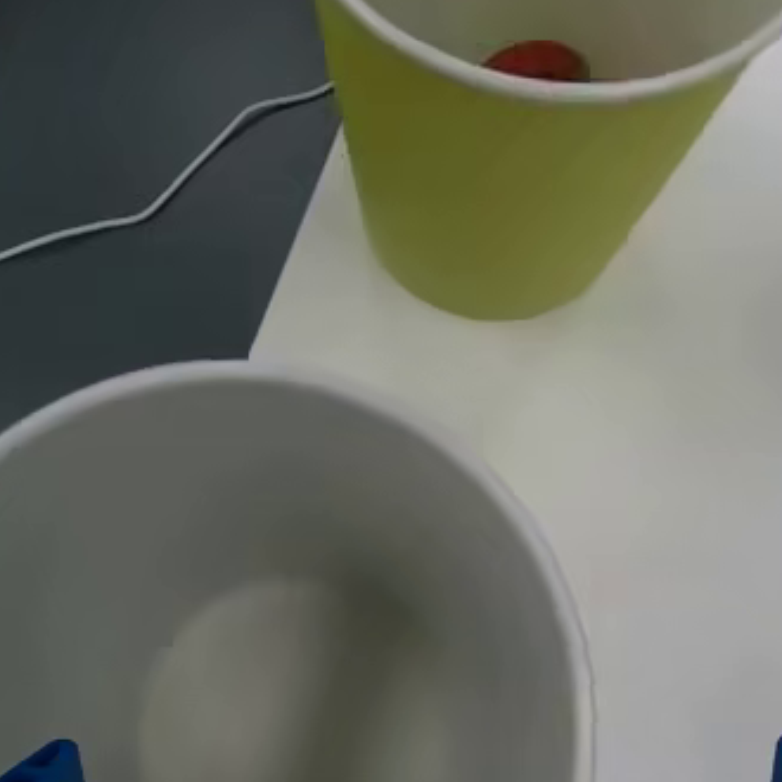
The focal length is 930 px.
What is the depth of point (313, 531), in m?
0.415
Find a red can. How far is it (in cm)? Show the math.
Location: (534, 58)
Edge pixels: (486, 61), (584, 61)
Size in pixels = 584 - 486 = 98 px
Actual size ~ 5.4 cm
Depth = focal length * actual size / size in pixels = 930 * 5.4 / 98 = 51.2 cm
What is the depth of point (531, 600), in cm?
28.2
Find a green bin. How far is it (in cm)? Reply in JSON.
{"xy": [501, 200], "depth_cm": 38.6}
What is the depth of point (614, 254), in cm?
52.5
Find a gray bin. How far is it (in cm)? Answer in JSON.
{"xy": [558, 686], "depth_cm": 27.6}
